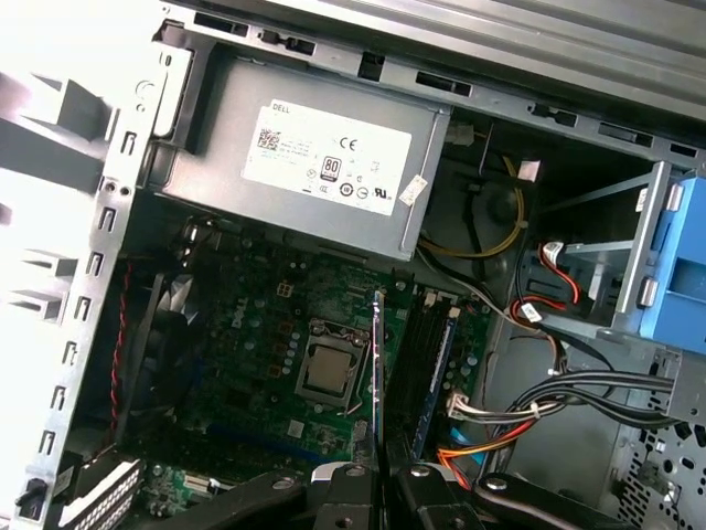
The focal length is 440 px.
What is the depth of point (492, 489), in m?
0.101
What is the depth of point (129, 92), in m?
0.208
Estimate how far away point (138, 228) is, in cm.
22.2
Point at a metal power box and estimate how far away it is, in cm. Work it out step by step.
Pixel: (322, 155)
Opposite edges: (204, 124), (431, 185)
Apparent size = sqrt((431 - 204)**2 + (185 - 124)**2) = 235 px
True size ~ 11.8 cm
Distance = focal length * true size / apparent size = 440 * 11.8 / 235 = 22.1 cm
